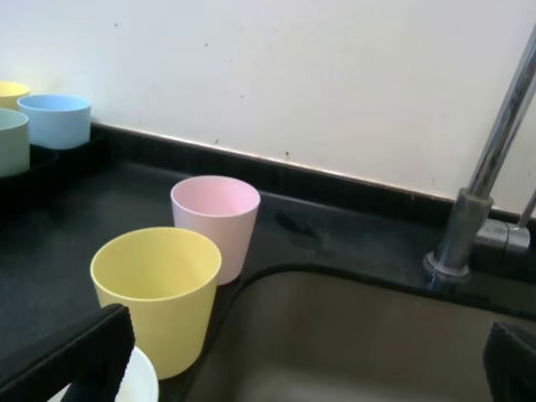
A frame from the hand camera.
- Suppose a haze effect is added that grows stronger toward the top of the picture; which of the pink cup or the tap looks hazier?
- the tap
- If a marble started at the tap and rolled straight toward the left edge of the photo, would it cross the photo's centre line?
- yes
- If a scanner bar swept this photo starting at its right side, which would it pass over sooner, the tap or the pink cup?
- the tap
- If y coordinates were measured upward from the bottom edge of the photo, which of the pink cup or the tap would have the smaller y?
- the pink cup
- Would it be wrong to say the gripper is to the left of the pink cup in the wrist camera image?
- yes
